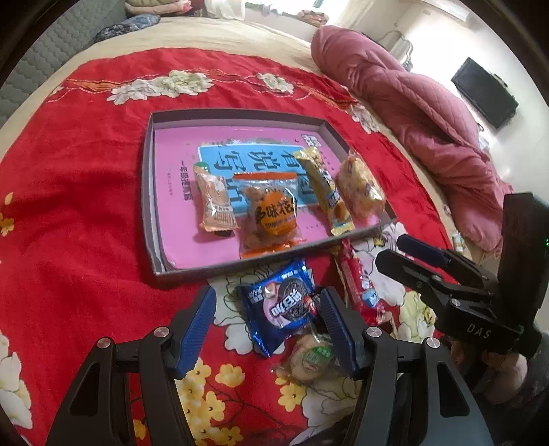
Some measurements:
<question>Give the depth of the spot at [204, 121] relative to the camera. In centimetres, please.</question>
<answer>26.6 centimetres</answer>
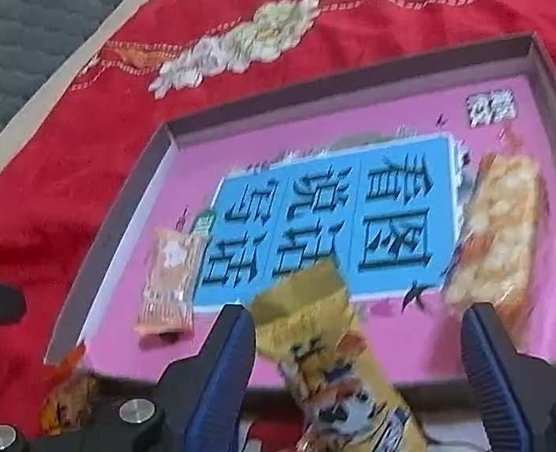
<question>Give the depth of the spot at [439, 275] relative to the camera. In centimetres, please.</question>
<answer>22.6 centimetres</answer>
